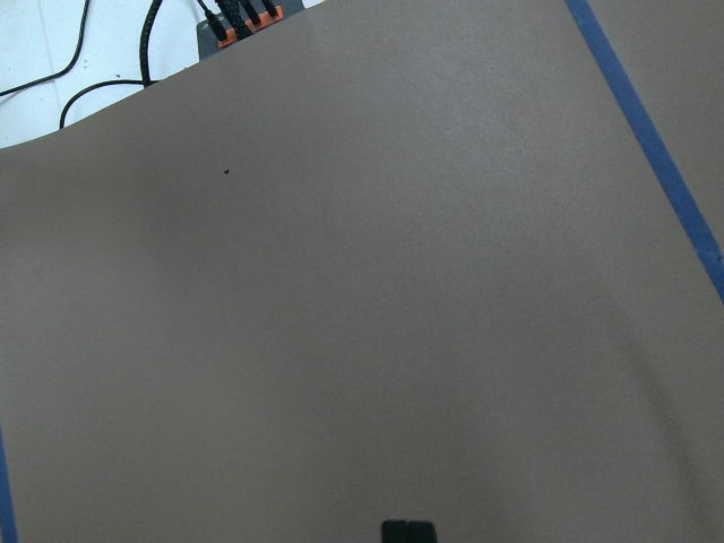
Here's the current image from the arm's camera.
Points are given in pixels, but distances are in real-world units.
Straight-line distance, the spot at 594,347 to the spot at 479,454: 7.4cm.
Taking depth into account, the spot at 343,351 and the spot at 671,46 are 23.1cm apart.
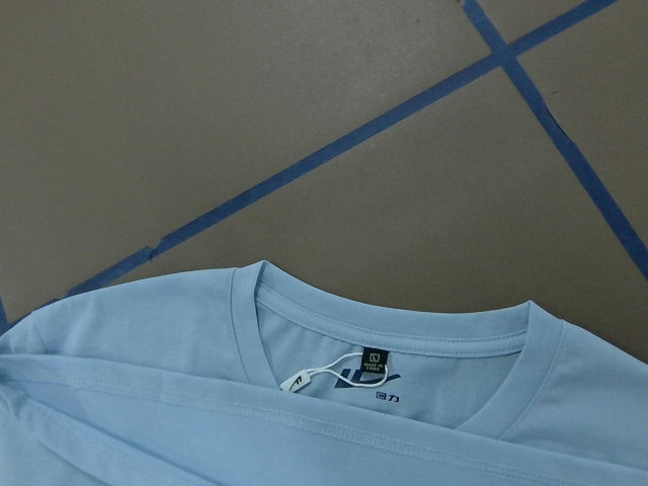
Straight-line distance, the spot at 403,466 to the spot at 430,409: 3.5cm.
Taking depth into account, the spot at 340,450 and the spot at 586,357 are 14.6cm apart.
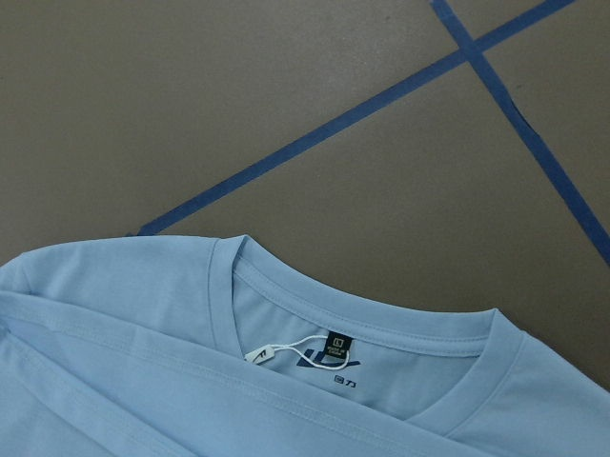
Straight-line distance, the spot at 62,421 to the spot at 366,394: 20.5cm.
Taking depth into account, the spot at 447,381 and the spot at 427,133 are 15.4cm apart.
